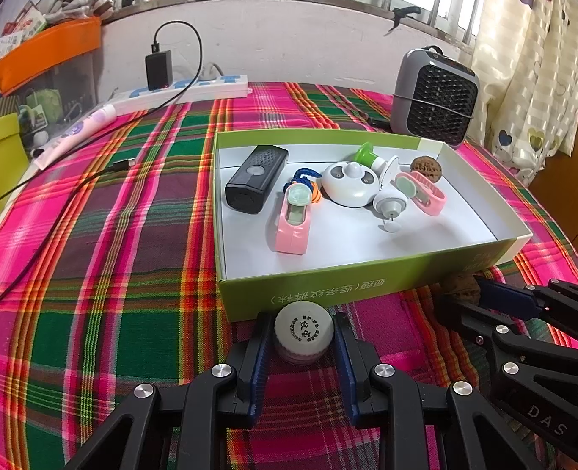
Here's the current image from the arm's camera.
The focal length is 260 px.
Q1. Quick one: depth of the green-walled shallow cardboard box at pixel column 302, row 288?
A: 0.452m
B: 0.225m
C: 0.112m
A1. C

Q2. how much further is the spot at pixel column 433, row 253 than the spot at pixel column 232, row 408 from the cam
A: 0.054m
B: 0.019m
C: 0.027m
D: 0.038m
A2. A

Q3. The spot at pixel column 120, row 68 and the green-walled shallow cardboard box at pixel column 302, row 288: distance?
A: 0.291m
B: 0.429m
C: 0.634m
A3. C

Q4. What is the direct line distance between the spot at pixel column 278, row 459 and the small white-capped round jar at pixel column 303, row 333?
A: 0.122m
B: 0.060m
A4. B

